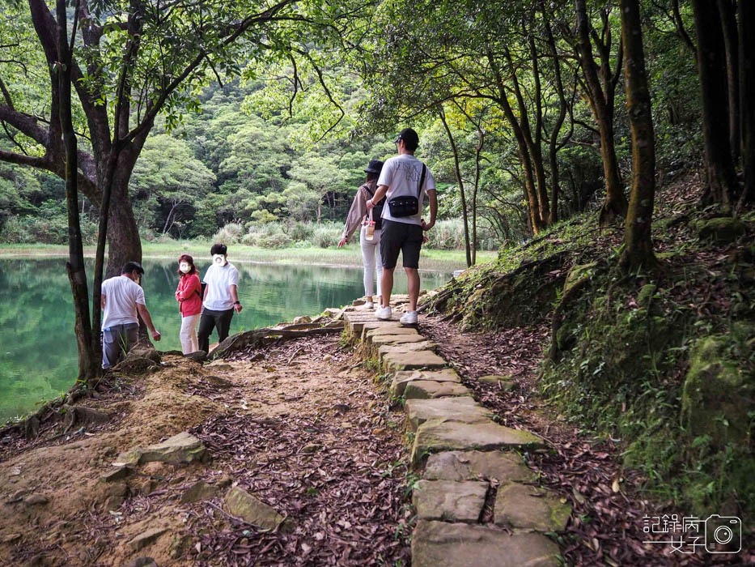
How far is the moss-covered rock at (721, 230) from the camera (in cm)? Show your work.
Edges: (697, 230), (745, 230)
Physical size ~ 31.4 cm
Size in the image = 745 - 697 = 48 px
Focal length ~ 470 px
Depth = focal length * physical size / size in the image = 470 * 31.4 / 48 = 307.5 cm
